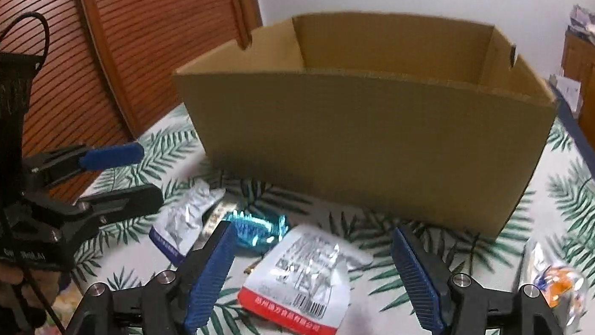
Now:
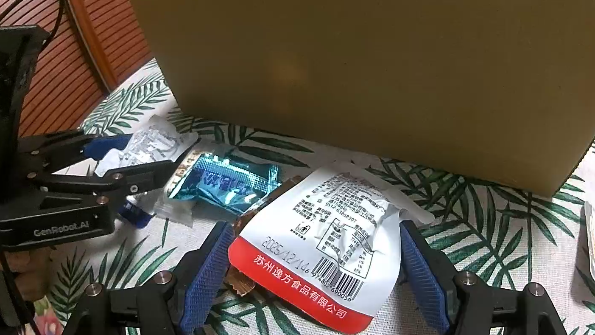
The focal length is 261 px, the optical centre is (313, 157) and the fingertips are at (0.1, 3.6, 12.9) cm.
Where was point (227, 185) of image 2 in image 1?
[252, 232]
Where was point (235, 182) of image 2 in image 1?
[257, 230]
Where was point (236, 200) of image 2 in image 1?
[259, 241]
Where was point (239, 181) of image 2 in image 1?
[260, 228]
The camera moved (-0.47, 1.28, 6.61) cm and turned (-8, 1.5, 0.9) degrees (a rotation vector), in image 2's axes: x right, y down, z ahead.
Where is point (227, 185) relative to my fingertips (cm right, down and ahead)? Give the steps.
In image 1: (252, 232)
Lens distortion: small
With the camera's turn undone = (252, 232) rotated by (8, -1.5, -0.9) degrees = (248, 195)
Shift in x = 248 − 227 = 21 px
Pixels from centre = 248 − 313 = -65 px
Depth = (focal length × move right − pixels from centre × move ahead) / shift = (261 × (-0.47) − (-65) × 6.61) / 21 = (-122.67 − (-429.65)) / 21 = 306.98 / 21 = 14.6 cm
Right of the camera ≈ -5.0 cm
Down from the camera ≈ 1.6 cm
From the fingertips = (right, down, depth) − fingertips = (-5.0, 1.6, 14.6) − (0.1, 3.6, 12.9) = (-5.1, -2.0, 1.7) cm
Would the fingertips close on that exact spot? no
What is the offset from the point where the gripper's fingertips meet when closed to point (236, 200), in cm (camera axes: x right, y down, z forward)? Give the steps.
In image 1: (259, 241)
Lens distortion: small
With the camera's turn undone = (259, 241) rotated by (8, -1.5, -0.9) degrees = (255, 203)
Shift in x = 255 − 236 = 19 px
Pixels from centre = 255 − 313 = -58 px
Depth = (focal length × move right − pixels from centre × move ahead) / shift = (261 × (-0.47) − (-58) × 6.61) / 19 = (-122.67 − (-383.38)) / 19 = 260.71 / 19 = 13.7 cm
Right of the camera ≈ -4.3 cm
Down from the camera ≈ 2.3 cm
From the fingertips = (right, down, depth) − fingertips = (-4.3, 2.3, 13.7) − (0.1, 3.6, 12.9) = (-4.4, -1.3, 0.8) cm
Would the fingertips close on that exact spot? maybe
